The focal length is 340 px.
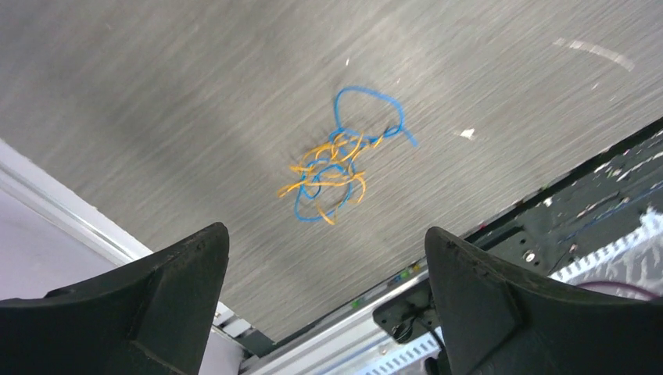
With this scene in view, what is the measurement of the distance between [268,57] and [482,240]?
0.930 feet

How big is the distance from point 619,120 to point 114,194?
18.66 inches

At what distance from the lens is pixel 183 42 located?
0.258m

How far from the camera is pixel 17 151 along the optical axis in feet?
0.956

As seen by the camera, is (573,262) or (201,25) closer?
(201,25)

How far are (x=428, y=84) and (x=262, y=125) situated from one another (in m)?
0.145

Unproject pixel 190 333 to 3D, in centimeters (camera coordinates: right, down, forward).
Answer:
(-4.5, 4.6, 10.6)

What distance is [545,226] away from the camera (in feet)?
1.184

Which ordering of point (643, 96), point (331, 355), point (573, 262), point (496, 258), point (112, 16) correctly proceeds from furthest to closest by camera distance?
point (331, 355)
point (573, 262)
point (643, 96)
point (112, 16)
point (496, 258)

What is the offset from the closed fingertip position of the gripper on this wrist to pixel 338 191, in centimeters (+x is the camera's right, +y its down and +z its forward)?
(0.9, -1.7, 17.8)

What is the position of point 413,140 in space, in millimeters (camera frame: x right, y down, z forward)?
(74, -45, 306)

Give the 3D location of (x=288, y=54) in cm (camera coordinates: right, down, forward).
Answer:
(-3.3, -10.7, 26.6)

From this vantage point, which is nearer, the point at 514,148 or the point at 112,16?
the point at 112,16

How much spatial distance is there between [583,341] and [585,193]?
0.363 meters

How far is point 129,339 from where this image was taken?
0.075 meters

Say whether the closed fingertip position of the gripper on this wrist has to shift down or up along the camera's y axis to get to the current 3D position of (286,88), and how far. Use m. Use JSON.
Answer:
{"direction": "up", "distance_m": 0.101}

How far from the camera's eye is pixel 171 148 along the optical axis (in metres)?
0.297

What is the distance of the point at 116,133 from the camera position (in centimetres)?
28.8

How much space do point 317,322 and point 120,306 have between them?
37.0 cm

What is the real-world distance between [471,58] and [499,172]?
0.378 ft

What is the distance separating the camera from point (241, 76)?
271 mm

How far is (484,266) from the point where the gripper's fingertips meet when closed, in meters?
0.072

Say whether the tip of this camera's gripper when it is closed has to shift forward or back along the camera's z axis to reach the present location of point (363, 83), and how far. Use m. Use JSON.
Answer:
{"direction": "forward", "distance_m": 0.131}

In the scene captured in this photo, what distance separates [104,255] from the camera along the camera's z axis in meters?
0.374

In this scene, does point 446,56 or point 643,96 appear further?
point 643,96

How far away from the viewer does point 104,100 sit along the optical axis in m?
0.274

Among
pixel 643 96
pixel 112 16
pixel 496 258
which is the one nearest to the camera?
pixel 496 258
